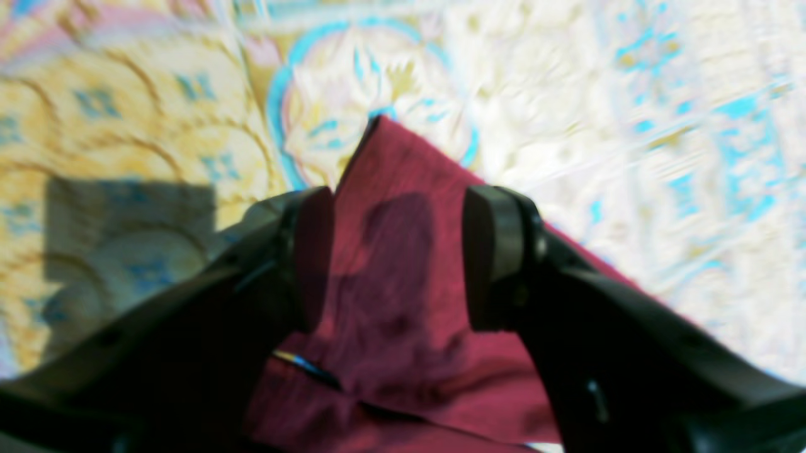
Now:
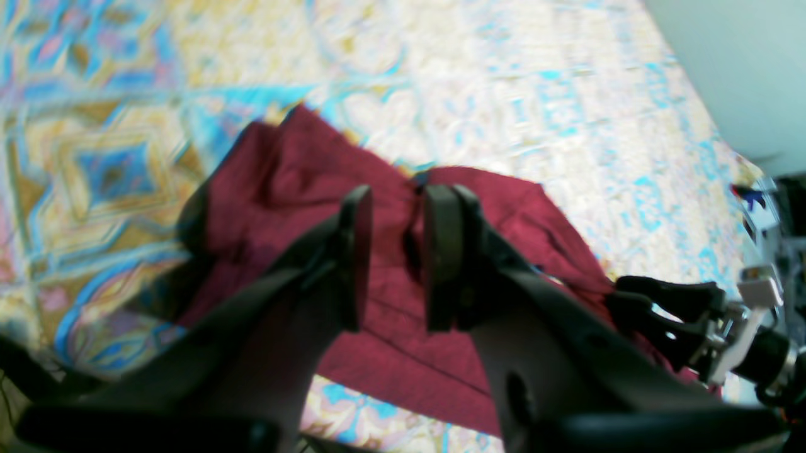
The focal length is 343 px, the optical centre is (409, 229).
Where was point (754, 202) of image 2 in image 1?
out of view
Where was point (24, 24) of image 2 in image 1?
out of view
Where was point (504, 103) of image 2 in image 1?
[659, 190]
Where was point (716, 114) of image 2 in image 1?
out of view
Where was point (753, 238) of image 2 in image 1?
out of view
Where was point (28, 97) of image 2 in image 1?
out of view
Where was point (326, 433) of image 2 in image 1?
out of view
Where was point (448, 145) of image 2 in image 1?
hidden
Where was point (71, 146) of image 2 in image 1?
out of view
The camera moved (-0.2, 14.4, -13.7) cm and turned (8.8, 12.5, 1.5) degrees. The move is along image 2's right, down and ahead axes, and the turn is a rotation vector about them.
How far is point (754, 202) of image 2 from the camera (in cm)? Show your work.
Match in image 1: out of view, so can't triangulate
Depth by eye ≈ 85.5 cm
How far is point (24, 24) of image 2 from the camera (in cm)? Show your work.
Match in image 1: out of view, so can't triangulate
Depth by eye ≈ 16.5 cm
